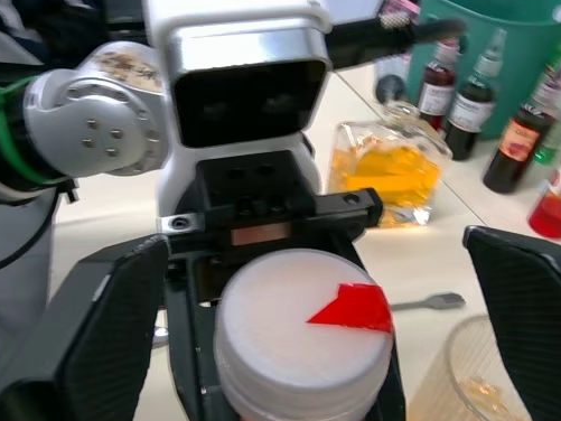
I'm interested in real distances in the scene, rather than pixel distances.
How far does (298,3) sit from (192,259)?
8.1cm

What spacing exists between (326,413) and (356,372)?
0.44 inches

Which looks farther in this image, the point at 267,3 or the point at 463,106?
the point at 463,106

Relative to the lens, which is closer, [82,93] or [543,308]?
[543,308]

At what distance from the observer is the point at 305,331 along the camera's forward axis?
94mm

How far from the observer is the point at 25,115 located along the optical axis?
213 millimetres

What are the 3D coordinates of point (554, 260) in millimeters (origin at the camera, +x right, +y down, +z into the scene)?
(46, 8, 74)

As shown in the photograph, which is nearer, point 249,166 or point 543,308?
point 543,308

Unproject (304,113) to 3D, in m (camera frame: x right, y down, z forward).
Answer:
(0.007, -0.029, 0.131)

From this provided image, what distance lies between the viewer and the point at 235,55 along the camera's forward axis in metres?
0.103

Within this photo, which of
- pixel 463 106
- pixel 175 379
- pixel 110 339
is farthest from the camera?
pixel 463 106

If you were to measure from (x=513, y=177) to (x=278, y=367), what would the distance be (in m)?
0.451

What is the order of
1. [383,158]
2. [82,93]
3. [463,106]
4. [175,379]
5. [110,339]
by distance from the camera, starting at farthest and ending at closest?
[463,106]
[383,158]
[82,93]
[175,379]
[110,339]

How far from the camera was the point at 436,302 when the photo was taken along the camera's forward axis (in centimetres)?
34.9

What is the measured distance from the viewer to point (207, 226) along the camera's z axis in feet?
0.442

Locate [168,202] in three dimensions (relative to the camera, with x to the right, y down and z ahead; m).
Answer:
(-0.040, -0.003, 0.156)

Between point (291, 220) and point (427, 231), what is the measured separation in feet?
1.022

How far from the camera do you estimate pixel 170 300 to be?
0.456 ft

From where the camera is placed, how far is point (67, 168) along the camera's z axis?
0.751 ft

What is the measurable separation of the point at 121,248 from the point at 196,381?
5.1 cm

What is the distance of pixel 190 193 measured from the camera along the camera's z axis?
0.500 ft

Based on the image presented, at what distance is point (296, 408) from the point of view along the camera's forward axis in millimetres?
88

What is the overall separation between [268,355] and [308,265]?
2.7 cm
